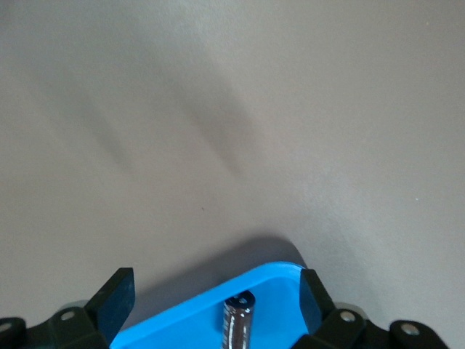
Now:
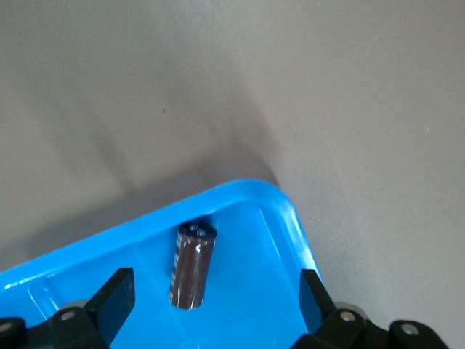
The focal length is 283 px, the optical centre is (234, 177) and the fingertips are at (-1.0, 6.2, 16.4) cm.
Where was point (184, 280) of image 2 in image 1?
[233, 340]
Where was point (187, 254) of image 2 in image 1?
[234, 320]
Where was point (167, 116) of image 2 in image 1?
[206, 212]
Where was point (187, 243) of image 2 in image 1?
[233, 312]
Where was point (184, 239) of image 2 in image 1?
[230, 309]
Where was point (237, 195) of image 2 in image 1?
[268, 274]
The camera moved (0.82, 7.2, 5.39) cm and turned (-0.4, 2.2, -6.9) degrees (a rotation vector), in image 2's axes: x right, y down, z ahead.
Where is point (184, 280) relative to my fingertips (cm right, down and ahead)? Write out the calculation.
Match in image 1: (233, 340)
Lens distortion: small
Corrected for the turn = (233, 340) rotated by (0.4, -2.2, 6.9) degrees = (203, 336)
Parallax in y = 336 - 280 = 56 px
Pixels from centre = 336 - 177 = 159 px
Depth = (focal length * move down - pixels from centre * move ahead) / parallax = (283 * 7.2 - 159 * 5.39) / 56 = (2037.6 - 857.01) / 56 = 1180.59 / 56 = 21.1 cm
Right of the camera = (x - centre x) * depth / focal length = (184 - 234) * 21.1 / 283 = -3.7 cm
Down from the camera = (y - centre y) * depth / focal length = (280 - 177) * 21.1 / 283 = 7.7 cm
From the fingertips = (right, down, depth) - fingertips = (-3.7, 7.7, 21.1) - (-1.0, 6.2, 16.4) = (-2.7, 1.5, 4.7) cm
Between the fingers? no
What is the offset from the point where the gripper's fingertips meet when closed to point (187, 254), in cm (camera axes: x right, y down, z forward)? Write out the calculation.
Match in image 1: (234, 320)
Lens distortion: small
Corrected for the turn = (234, 320) rotated by (0.4, -2.2, 6.9) degrees = (206, 316)
Parallax in y = 316 - 254 = 62 px
Pixels from centre = 316 - 177 = 139 px
Depth = (focal length * move down - pixels from centre * move ahead) / parallax = (283 * 7.2 - 139 * 5.39) / 62 = (2037.6 - 749.21) / 62 = 1288.39 / 62 = 20.8 cm
Right of the camera = (x - centre x) * depth / focal length = (187 - 234) * 20.8 / 283 = -3.5 cm
Down from the camera = (y - centre y) * depth / focal length = (254 - 177) * 20.8 / 283 = 5.7 cm
From the fingertips = (right, down, depth) - fingertips = (-3.5, 5.7, 20.8) - (-1.0, 6.2, 16.4) = (-2.5, -0.5, 4.4) cm
Between the fingers? no
